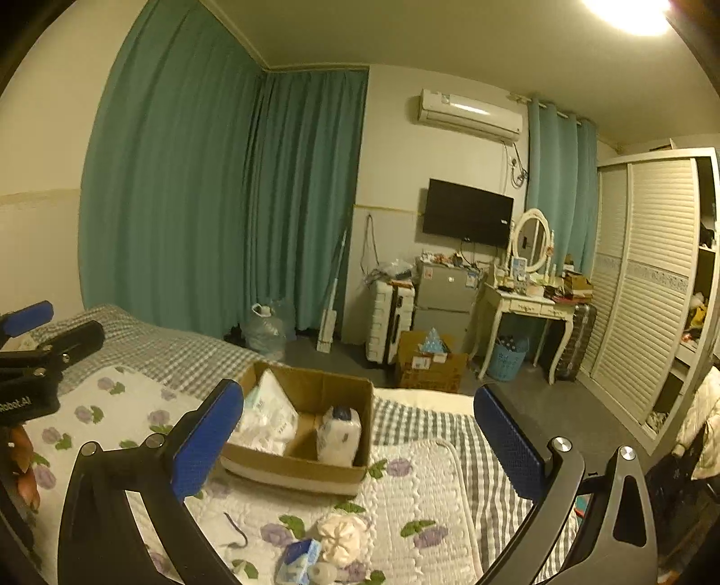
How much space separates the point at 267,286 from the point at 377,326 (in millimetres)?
1025

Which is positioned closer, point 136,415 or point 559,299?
point 136,415

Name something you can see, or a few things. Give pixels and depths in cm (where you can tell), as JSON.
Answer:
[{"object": "small blue tissue pack", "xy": [299, 558]}, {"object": "wrapped paper pack", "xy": [340, 434], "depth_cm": 33.3}, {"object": "open cardboard box", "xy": [293, 470], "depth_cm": 30.6}, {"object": "white-and-green soft pack", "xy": [270, 419], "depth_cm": 39.7}, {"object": "flowered quilt", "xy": [428, 473], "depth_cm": 36.9}, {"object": "wardrobe", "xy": [648, 288]}]

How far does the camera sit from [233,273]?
201.0cm

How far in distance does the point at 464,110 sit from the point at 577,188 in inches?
47.58

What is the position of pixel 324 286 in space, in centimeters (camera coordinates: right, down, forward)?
(-27.7, -12.2, 222.9)

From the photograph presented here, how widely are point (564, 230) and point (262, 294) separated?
2650 mm

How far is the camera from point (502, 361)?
5.953 feet

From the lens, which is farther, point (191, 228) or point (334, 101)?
point (334, 101)

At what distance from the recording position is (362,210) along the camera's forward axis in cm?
204.8

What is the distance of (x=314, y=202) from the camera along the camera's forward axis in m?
2.052

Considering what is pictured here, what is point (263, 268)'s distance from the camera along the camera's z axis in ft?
7.241

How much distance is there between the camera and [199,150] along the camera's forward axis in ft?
4.194

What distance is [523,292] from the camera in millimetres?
1786

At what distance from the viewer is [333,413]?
37.4cm

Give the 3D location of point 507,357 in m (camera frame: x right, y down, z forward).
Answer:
(1.083, 0.408, 1.791)

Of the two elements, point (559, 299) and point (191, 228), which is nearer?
point (191, 228)

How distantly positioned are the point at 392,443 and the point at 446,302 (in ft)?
4.832
